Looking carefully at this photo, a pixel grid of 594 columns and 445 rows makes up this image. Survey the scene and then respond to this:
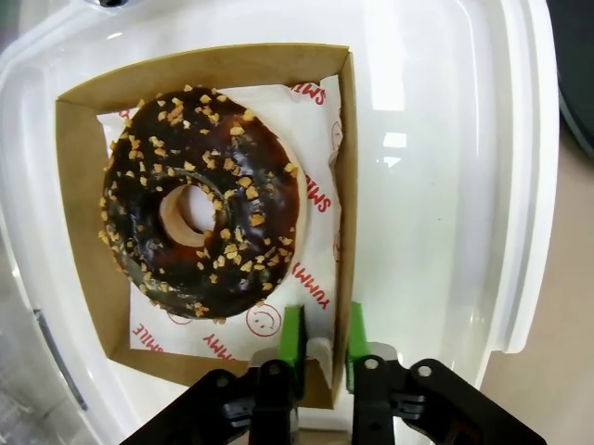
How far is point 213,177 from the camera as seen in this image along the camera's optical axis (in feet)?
0.359

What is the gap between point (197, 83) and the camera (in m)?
0.121

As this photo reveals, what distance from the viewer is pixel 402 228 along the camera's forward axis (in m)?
0.136

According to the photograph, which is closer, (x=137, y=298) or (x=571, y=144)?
(x=571, y=144)

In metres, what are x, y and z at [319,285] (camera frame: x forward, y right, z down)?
(0.144, 0.010, 0.025)

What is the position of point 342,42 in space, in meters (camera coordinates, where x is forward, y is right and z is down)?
(0.117, 0.018, -0.072)

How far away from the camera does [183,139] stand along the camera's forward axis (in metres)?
0.110

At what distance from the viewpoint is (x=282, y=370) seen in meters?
0.100

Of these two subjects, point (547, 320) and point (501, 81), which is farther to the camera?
point (547, 320)

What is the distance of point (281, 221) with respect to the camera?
112 mm

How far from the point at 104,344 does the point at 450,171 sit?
190 mm

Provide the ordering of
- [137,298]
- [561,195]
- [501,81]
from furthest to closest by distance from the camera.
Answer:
[137,298]
[561,195]
[501,81]

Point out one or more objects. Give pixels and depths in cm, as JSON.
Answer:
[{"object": "cardboard holder", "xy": [342, 185], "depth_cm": 12.3}]

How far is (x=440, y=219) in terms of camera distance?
5.16 inches

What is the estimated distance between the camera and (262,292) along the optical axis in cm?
12.2

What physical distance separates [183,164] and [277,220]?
38 millimetres

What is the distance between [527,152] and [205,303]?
0.437 ft

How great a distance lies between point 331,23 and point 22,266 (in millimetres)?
251
